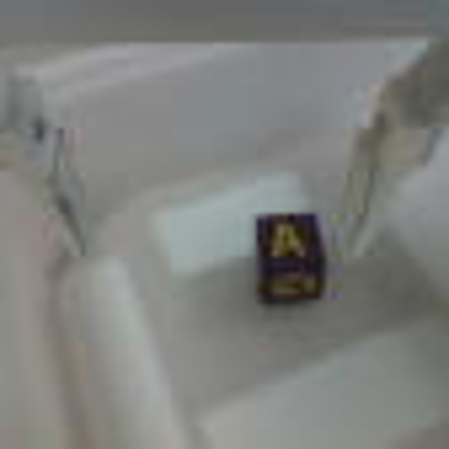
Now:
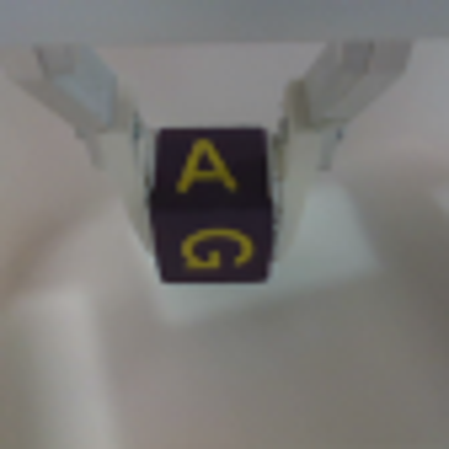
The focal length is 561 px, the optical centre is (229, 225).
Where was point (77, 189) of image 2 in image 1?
[111, 196]
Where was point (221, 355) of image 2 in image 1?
[228, 301]
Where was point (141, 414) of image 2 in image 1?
[183, 341]
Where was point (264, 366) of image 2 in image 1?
[255, 305]
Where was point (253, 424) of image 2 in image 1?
[253, 341]
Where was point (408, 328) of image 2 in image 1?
[343, 274]
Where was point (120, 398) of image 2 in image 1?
[167, 333]
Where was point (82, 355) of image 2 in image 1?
[138, 309]
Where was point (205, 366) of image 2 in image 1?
[218, 309]
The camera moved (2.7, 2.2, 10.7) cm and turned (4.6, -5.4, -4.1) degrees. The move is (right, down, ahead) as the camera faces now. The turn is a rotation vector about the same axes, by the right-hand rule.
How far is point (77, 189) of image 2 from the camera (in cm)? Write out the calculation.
Match in image 1: (111, 196)
Lens distortion: small
Corrected for the turn = (111, 196) rotated by (-4.6, 5.4, 4.1) degrees = (166, 235)
Shift in x = 166 - 77 = 89 px
Pixels from centre = 166 - 229 = -63 px
Depth = (focal length * move right - pixels from centre * move ahead) / shift = (561 * 2.7 - (-63) * 10.7) / 89 = (1514.7 - (-674.1)) / 89 = 2188.8 / 89 = 24.6 cm
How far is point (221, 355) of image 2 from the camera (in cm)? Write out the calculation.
Match in image 1: (228, 301)
Lens distortion: small
Corrected for the turn = (228, 301) rotated by (-4.6, 5.4, 4.1) degrees = (274, 349)
Shift in x = 274 - 221 = 53 px
Pixels from centre = 274 - 229 = 45 px
Depth = (focal length * move right - pixels from centre * move ahead) / shift = (561 * 2.7 - 45 * 10.7) / 53 = (1514.7 - 481.5) / 53 = 1033.2 / 53 = 19.5 cm
